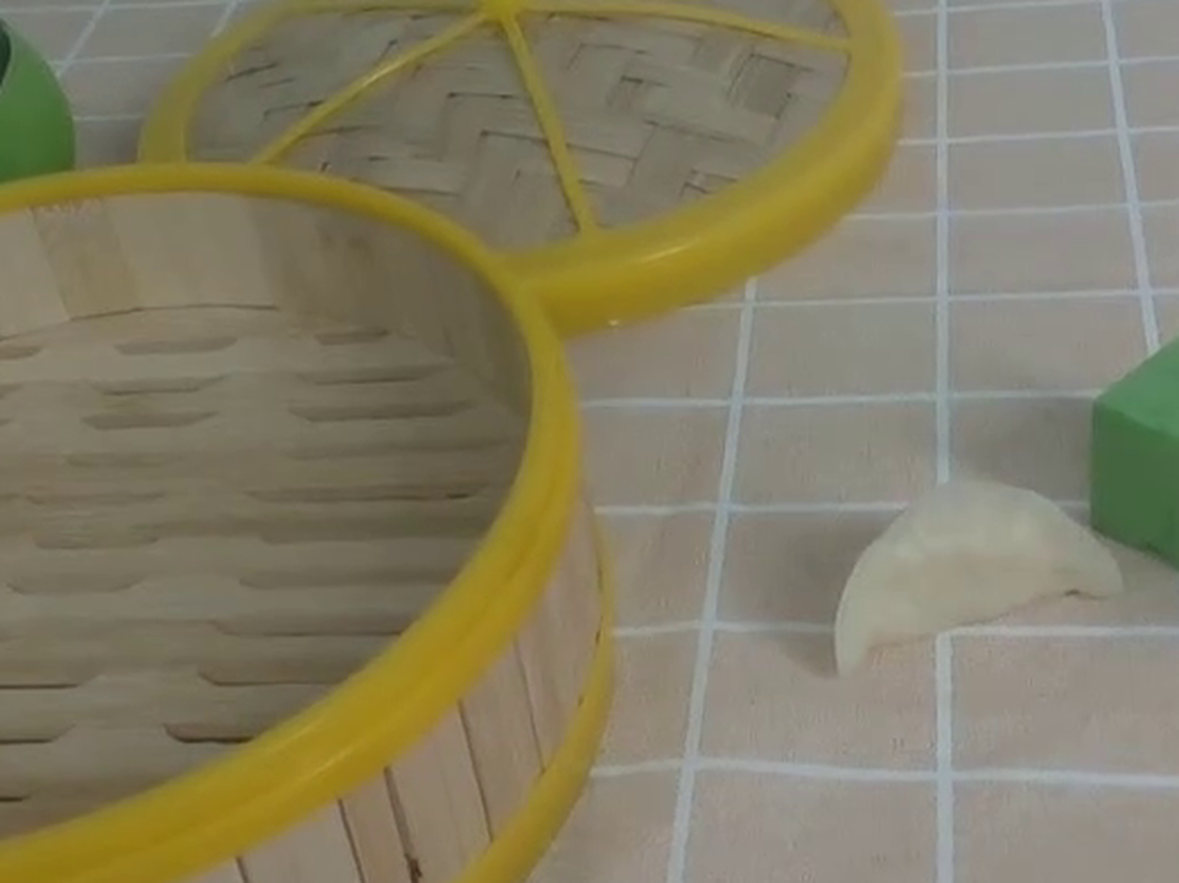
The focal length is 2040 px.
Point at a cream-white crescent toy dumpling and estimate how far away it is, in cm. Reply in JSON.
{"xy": [979, 552], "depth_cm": 40.8}
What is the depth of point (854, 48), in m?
0.585
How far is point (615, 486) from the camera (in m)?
0.474
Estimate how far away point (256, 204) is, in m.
0.480
